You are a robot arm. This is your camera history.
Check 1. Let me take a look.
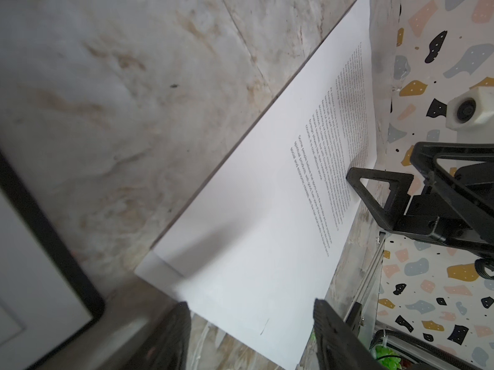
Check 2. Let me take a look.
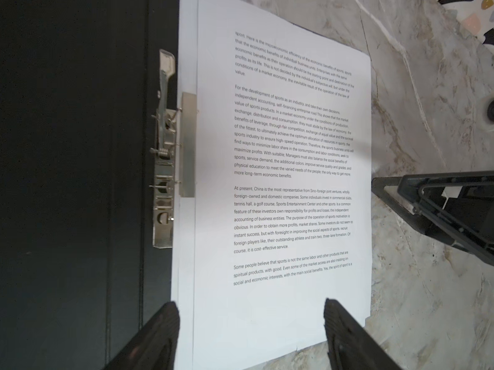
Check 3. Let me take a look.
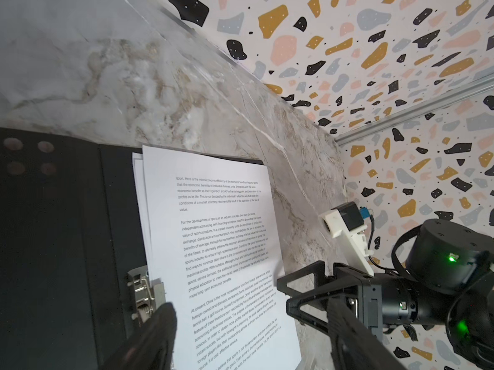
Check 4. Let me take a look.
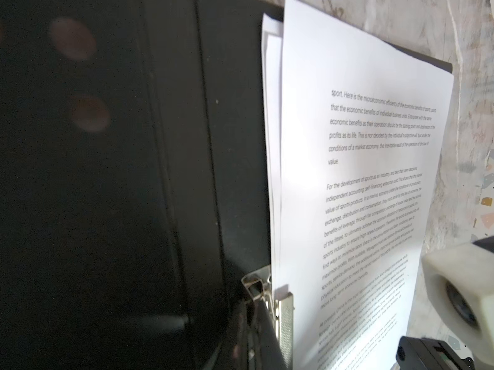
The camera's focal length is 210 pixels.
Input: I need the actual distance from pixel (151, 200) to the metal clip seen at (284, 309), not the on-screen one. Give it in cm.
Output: 8.5 centimetres
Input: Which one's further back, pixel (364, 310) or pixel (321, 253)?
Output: Pixel (364, 310)
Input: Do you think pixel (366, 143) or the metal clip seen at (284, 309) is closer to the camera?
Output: The metal clip seen at (284, 309)
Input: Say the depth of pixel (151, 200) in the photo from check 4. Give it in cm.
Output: 6.7 centimetres
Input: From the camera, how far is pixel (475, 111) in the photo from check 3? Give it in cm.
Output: 58.9 centimetres
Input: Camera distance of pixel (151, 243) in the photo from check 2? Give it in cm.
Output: 15.4 centimetres
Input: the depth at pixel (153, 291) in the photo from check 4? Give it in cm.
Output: 7.1 centimetres
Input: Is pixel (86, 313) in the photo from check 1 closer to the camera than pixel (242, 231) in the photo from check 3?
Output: Yes
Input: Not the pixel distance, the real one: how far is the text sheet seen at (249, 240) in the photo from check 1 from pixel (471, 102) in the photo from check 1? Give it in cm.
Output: 24.5 centimetres
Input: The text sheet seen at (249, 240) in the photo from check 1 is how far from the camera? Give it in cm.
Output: 12.7 centimetres
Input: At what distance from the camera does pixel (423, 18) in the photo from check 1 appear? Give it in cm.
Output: 36.6 centimetres
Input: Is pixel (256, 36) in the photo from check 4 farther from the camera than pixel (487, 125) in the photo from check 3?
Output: No
